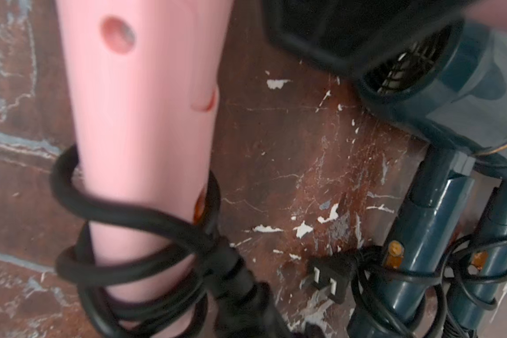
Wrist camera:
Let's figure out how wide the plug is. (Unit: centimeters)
2.7 cm.
